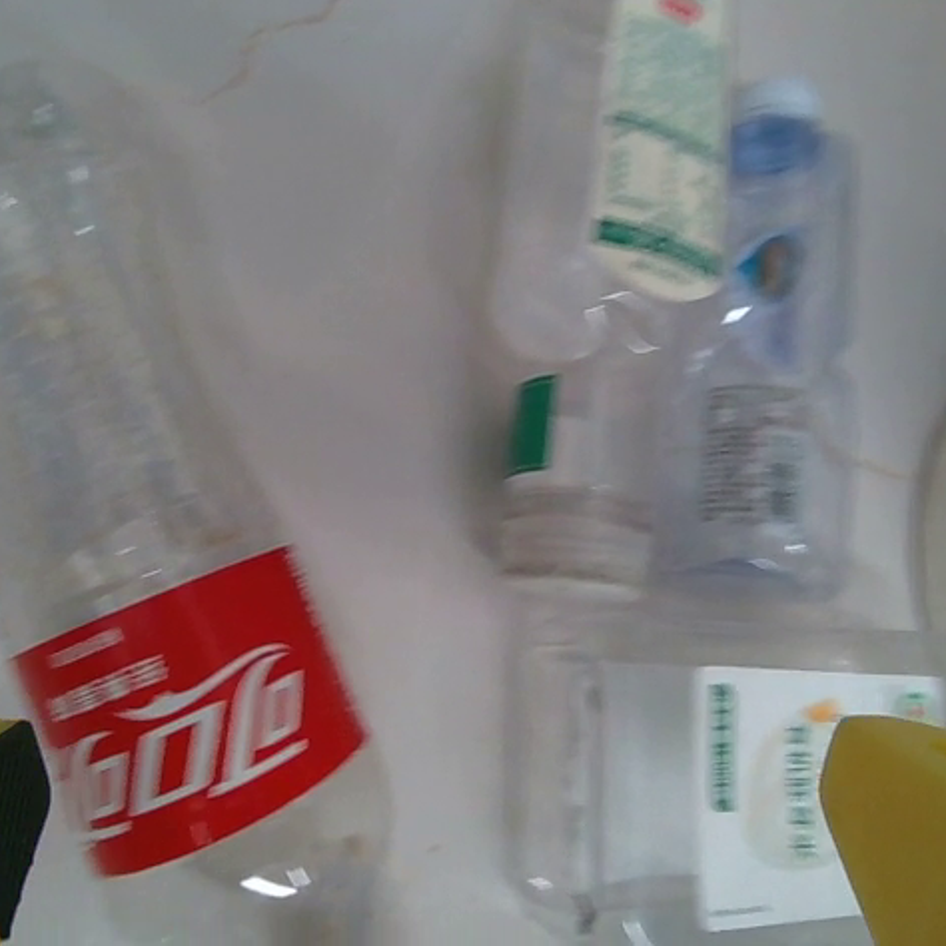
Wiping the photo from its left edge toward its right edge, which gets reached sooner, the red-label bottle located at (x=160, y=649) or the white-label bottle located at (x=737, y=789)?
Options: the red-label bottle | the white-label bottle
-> the red-label bottle
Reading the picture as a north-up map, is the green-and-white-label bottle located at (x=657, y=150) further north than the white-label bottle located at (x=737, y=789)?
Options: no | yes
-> yes
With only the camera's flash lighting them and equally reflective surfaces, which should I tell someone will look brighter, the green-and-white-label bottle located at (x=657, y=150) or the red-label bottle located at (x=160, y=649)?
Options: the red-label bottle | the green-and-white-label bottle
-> the red-label bottle
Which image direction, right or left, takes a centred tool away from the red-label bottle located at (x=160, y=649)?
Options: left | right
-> right
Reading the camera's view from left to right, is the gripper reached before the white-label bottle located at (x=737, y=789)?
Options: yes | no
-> yes
